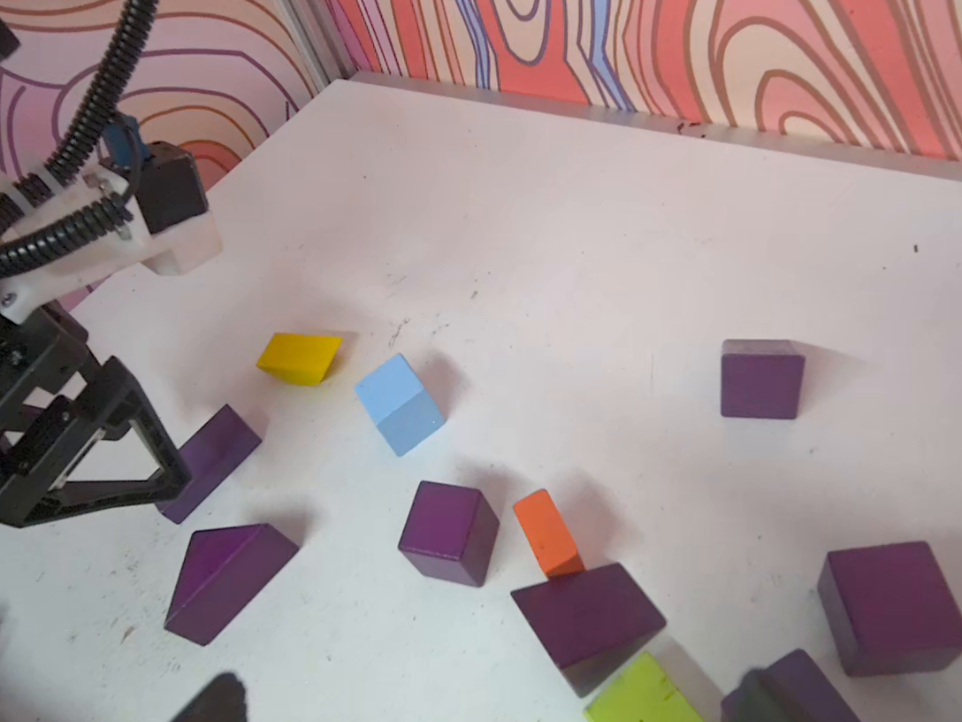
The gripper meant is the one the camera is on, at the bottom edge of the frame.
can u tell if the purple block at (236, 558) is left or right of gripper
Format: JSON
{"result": "left"}

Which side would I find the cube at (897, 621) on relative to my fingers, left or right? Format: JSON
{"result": "right"}

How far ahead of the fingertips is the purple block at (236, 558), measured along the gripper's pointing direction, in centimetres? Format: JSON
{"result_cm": 14.4}

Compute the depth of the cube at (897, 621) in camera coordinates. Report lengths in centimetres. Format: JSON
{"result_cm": 18.0}

